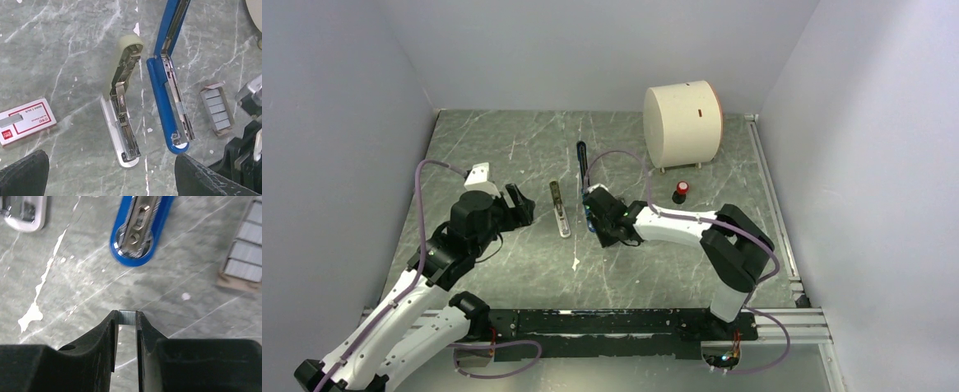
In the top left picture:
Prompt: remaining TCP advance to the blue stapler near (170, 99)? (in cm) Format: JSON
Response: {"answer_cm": 19.6}

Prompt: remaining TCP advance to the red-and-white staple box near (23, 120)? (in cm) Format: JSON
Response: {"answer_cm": 12.2}

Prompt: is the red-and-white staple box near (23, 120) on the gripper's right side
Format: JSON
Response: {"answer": false}

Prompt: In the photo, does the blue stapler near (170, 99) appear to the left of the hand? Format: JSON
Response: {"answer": false}

